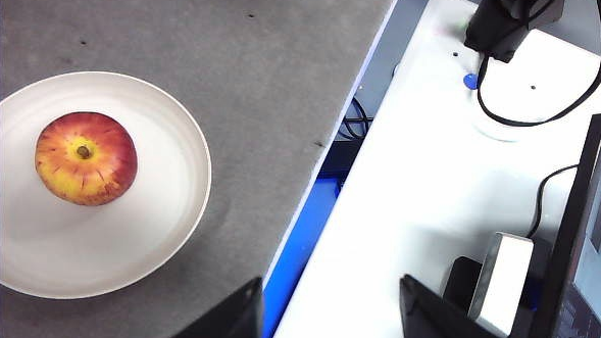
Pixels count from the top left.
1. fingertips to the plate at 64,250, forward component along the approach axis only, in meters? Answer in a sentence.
Projected onto the approach axis, the distance from the fingertips to the plate at 64,250 comes to 0.224 m.
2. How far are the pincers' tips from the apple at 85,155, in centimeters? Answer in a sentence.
From the end effector fingertips to the apple at 85,155 it is 29.8 cm.
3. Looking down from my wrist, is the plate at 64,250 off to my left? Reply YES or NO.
YES
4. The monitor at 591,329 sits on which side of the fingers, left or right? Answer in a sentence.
The monitor at 591,329 is positioned to the gripper's right.
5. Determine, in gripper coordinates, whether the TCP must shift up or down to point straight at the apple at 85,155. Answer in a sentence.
In the gripper's frame, the vertical direction toward the apple at 85,155 is down.
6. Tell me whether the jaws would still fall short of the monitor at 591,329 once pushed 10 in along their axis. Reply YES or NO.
NO
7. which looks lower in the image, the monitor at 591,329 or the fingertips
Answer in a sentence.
In the image, the monitor at 591,329 appears lower than the fingertips.
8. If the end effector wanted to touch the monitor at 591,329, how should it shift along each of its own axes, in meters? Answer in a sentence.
In the gripper frame, the offset from the fingertips to the monitor at 591,329 is 0.177 m to the right, 0.124 m down and 0.151 m forward.
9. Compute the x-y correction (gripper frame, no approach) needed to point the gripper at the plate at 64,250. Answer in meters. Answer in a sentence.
The in-plane displacement from the gripper axis to the plate at 64,250 amounts to 0.216 m to the left and 0.101 m down.
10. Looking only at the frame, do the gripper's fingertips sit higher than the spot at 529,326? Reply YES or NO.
YES.
